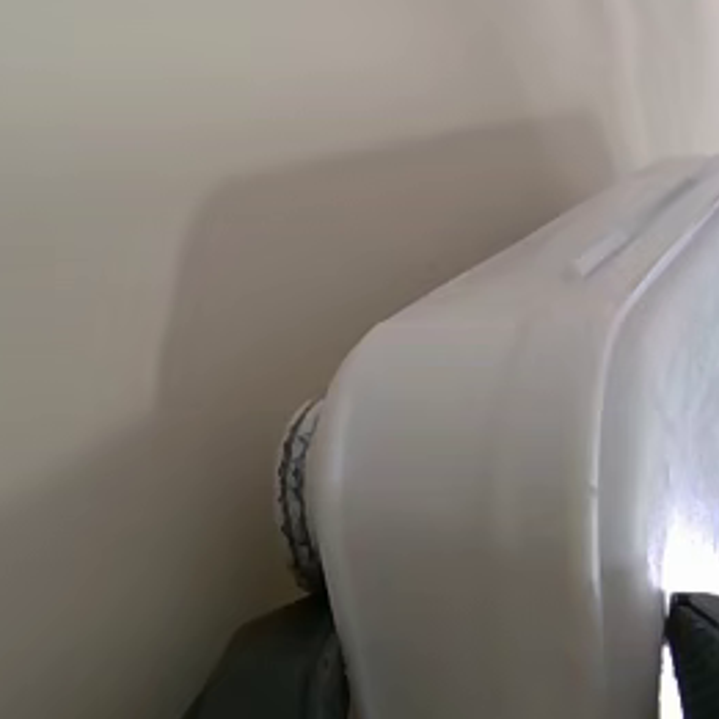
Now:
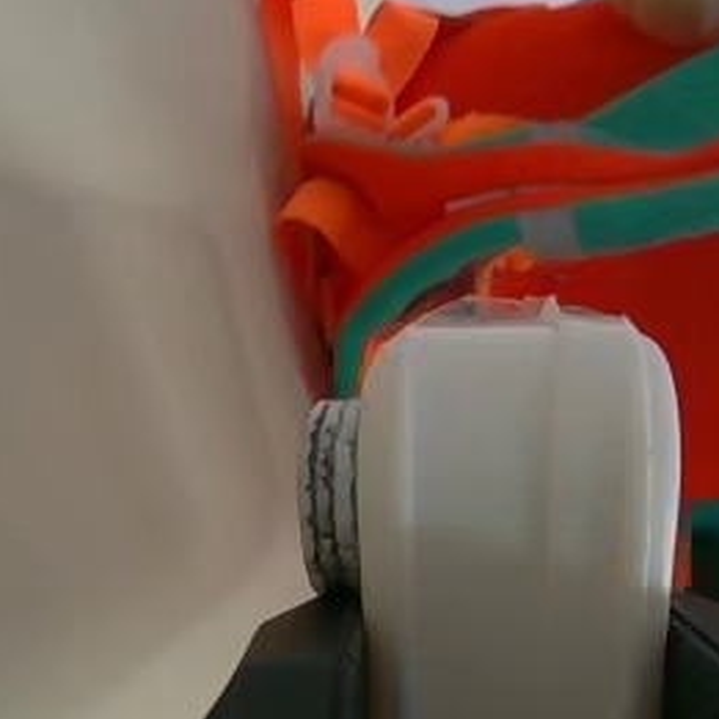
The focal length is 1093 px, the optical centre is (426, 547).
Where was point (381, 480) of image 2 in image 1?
moved
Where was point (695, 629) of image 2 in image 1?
on the gripper
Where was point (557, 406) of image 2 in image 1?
moved
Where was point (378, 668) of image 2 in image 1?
on the gripper
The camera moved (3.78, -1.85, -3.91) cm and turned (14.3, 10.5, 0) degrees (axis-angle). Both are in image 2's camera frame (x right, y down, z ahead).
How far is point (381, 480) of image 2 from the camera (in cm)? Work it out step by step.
Same point in image 1: it moved, so can't triangulate
Depth by eye ≈ 9.0 cm
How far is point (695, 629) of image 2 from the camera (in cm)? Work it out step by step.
Same point in image 1: it moves with the camera, so can't triangulate
Depth by eye ≈ 8.8 cm
